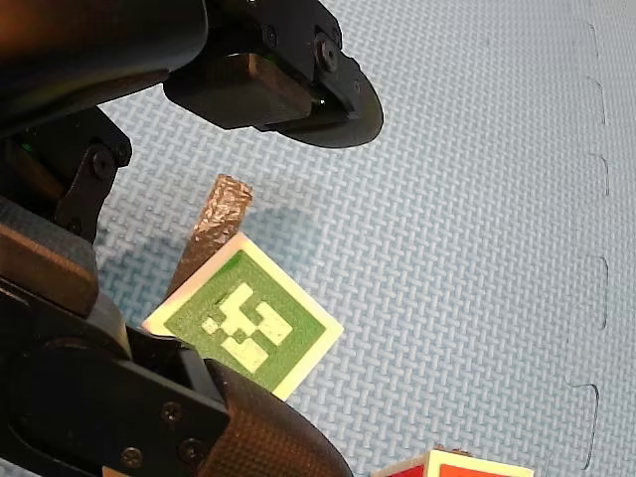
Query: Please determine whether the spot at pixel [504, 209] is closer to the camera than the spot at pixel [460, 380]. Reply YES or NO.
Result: NO
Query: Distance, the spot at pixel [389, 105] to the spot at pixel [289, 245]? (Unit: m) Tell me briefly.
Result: About 0.074 m, straight-line.
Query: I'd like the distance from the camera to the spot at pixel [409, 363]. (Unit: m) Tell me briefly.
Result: Somewhere near 0.188 m.
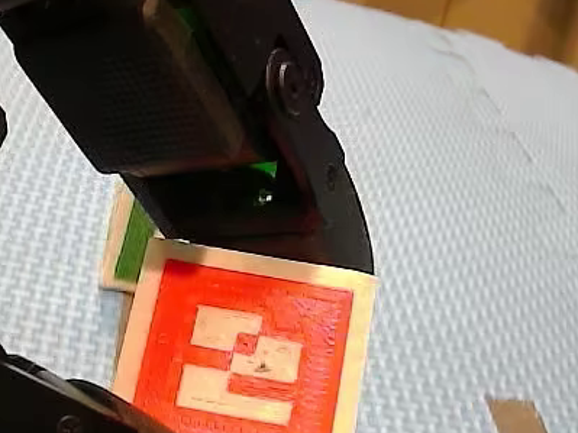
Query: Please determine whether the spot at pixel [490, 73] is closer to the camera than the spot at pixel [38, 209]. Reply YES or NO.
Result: NO
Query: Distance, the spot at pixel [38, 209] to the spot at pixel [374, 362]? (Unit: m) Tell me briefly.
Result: About 0.090 m, straight-line.
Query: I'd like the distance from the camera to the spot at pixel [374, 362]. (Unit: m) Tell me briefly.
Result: Somewhere near 0.218 m.
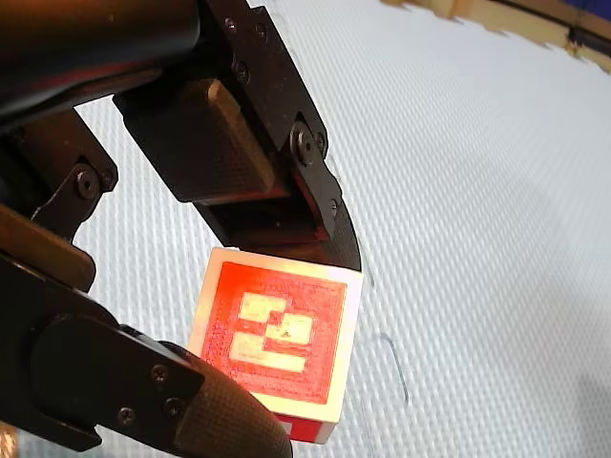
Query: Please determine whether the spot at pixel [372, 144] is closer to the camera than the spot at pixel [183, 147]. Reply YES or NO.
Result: NO
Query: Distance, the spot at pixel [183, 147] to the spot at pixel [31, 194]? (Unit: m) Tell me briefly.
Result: About 0.032 m, straight-line.
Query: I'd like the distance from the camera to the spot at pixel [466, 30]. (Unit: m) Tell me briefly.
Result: Somewhere near 0.507 m.
